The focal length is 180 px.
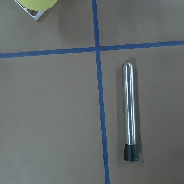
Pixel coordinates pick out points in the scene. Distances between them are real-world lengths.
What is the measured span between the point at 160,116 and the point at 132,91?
8.6 cm

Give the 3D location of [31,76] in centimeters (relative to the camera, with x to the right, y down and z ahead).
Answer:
(-13.2, -3.4, 39.7)

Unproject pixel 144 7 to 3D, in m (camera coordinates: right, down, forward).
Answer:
(0.114, -0.185, 0.388)

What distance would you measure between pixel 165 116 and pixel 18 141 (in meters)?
0.330

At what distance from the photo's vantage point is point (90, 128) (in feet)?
1.299

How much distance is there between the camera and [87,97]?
395 mm

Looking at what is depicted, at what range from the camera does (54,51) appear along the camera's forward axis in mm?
395

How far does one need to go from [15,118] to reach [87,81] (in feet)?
0.586

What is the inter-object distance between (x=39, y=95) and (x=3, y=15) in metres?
0.191

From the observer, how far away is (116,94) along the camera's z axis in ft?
1.290

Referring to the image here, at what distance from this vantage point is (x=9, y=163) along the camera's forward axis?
15.83 inches

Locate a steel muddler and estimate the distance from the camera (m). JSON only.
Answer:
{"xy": [131, 115], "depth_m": 0.377}

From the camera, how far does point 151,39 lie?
1.277ft

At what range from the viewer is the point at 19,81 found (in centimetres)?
39.8

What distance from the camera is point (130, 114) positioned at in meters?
0.377
